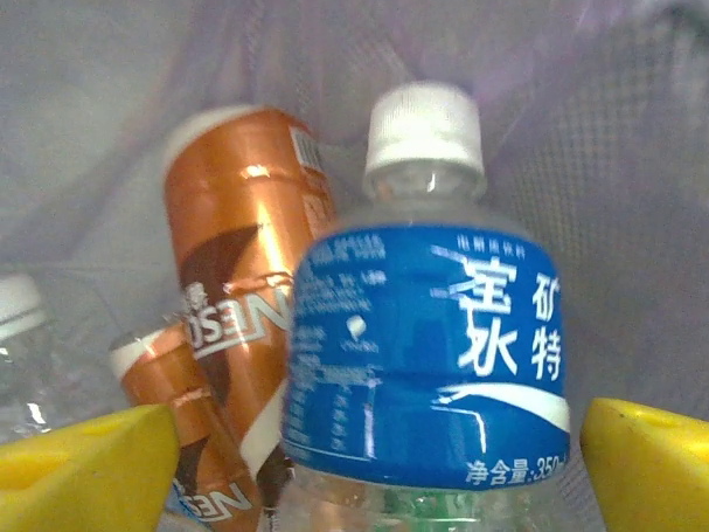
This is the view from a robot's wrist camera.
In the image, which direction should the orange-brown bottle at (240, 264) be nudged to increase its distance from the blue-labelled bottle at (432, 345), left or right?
left
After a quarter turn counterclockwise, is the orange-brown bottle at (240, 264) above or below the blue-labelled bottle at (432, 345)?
below
